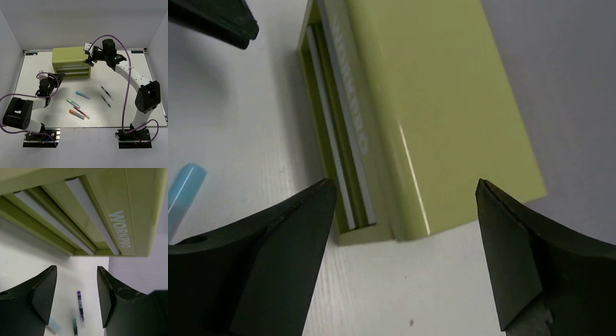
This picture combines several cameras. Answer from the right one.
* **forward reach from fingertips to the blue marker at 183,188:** 8.3 cm
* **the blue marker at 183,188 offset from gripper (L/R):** Left by 23.2 cm
